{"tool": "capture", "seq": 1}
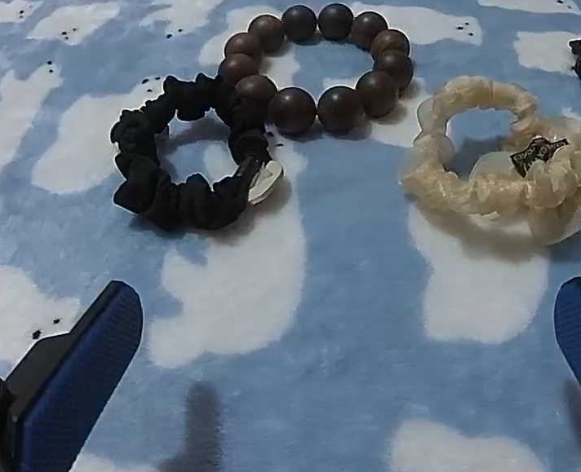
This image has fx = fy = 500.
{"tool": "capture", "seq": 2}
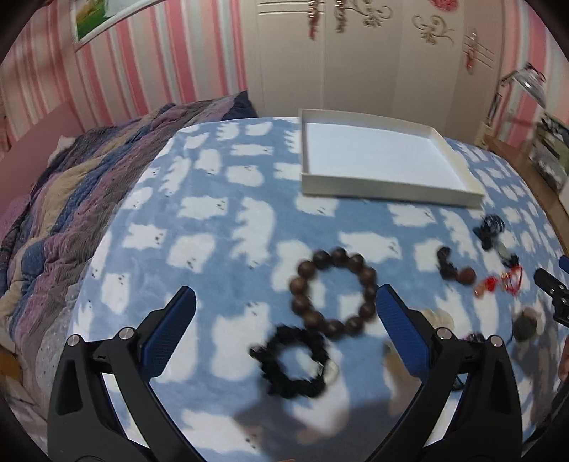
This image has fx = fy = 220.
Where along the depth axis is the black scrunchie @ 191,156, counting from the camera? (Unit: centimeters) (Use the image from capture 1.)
20.0 centimetres
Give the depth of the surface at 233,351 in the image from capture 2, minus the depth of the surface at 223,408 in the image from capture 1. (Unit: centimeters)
3.6 centimetres
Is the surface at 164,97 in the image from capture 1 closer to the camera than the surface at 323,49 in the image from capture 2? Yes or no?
Yes
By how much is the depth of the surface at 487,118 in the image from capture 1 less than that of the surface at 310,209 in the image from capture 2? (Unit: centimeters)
7.6 centimetres
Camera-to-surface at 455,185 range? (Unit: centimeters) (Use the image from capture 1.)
15.8 centimetres
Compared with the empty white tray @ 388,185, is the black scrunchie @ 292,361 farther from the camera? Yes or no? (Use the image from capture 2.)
No
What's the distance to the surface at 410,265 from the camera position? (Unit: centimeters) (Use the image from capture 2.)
22.4 centimetres
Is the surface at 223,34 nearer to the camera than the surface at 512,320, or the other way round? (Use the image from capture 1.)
The surface at 512,320
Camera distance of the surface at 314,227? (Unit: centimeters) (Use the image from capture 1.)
17.5 centimetres
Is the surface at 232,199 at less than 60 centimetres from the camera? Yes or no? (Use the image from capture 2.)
Yes
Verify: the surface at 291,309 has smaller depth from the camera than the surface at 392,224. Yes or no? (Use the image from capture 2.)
Yes
